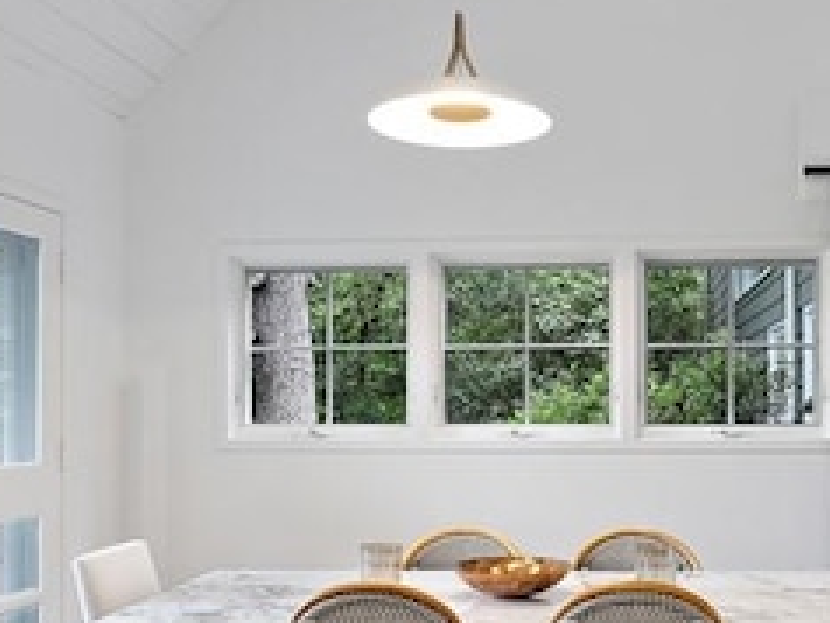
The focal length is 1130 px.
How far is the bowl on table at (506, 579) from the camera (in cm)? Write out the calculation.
Opposite edges: (457, 570), (570, 570)
True span ≈ 32.0 cm
Apparent span = 570 - 457 = 113 px
Distance = focal length · true span / apparent span = 1130 · 32.0 / 113 = 320.0 cm
